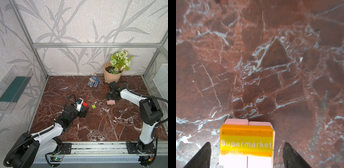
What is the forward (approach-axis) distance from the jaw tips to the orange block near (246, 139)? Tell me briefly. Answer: 0.014 meters forward.
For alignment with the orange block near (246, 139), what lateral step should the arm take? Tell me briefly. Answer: Maybe 0.002 meters right.
